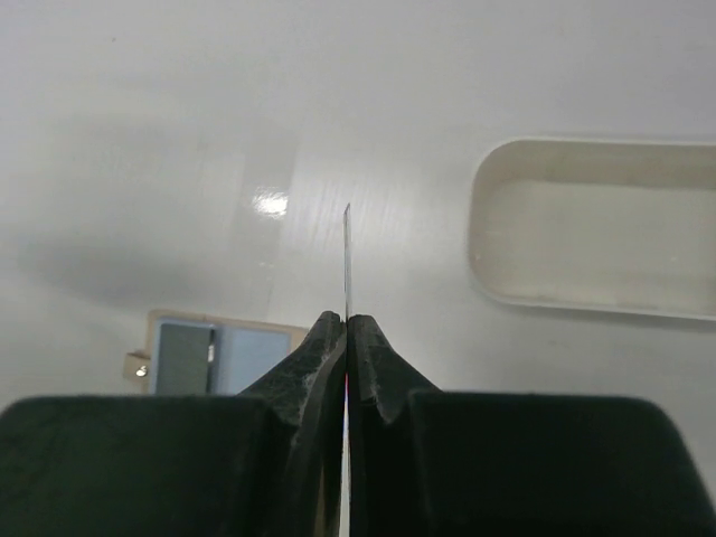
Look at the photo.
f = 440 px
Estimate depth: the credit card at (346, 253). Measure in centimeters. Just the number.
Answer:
36.8
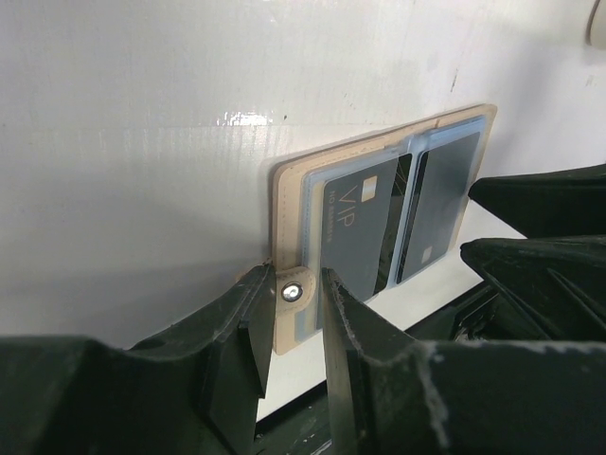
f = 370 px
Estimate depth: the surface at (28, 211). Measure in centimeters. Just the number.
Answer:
9.0
